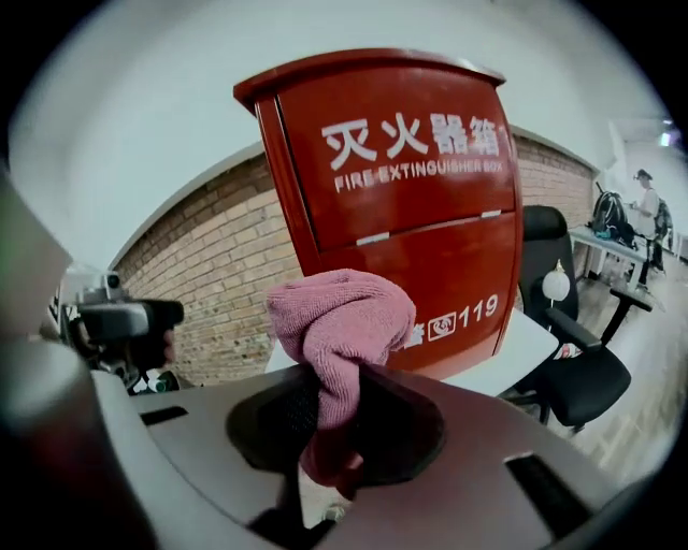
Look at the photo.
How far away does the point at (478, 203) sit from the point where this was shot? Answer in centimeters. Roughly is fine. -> 15cm
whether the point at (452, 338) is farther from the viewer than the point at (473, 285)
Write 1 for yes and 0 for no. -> 1
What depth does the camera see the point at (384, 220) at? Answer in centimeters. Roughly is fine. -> 16cm
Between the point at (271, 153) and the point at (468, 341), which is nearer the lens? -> the point at (271, 153)
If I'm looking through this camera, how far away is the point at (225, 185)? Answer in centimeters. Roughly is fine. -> 57cm
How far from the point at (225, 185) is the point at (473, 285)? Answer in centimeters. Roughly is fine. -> 90cm
